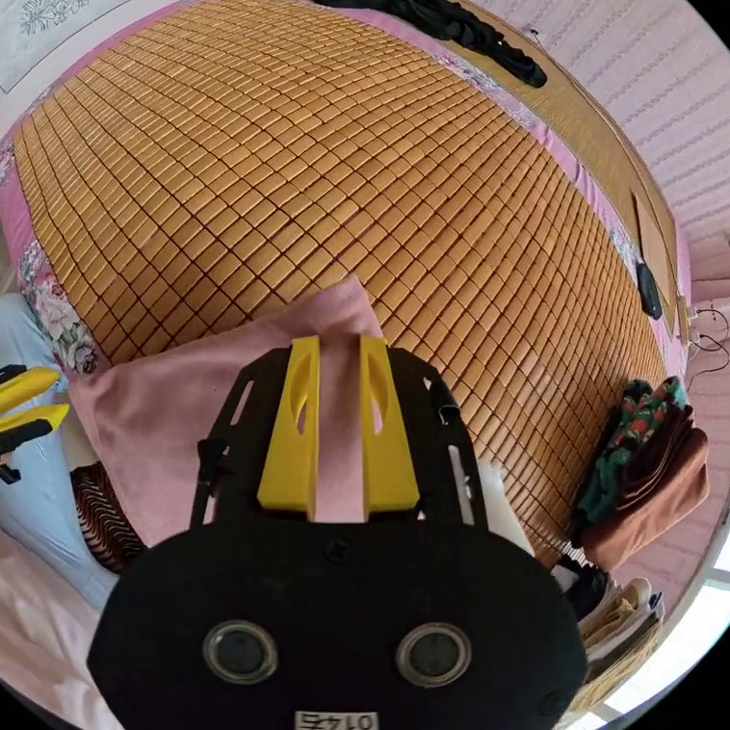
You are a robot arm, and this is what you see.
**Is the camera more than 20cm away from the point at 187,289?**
yes

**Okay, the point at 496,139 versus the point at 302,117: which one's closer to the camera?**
the point at 302,117

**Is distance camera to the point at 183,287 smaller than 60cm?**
yes

